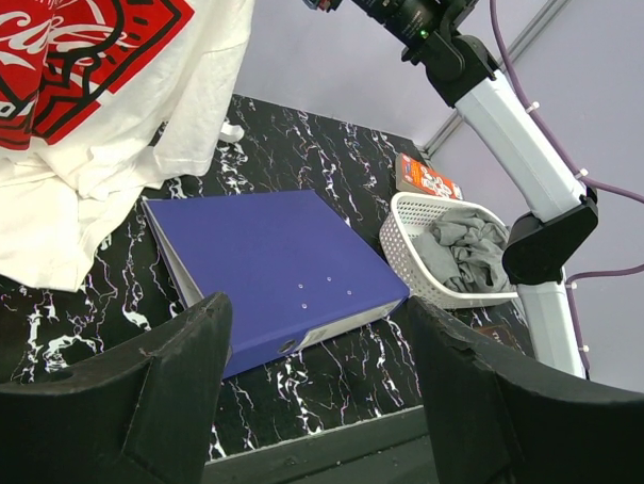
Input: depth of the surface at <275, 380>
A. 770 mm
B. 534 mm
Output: B.
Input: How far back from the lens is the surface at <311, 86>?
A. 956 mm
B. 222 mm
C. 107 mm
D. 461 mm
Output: A.
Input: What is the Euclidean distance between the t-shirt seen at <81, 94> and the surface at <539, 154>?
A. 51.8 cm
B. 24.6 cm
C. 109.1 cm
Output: A.
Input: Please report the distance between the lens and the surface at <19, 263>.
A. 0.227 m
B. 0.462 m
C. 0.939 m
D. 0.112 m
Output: B.
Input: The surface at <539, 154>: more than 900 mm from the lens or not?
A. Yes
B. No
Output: B.
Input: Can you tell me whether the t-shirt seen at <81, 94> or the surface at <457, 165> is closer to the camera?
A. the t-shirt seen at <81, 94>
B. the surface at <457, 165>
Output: A.
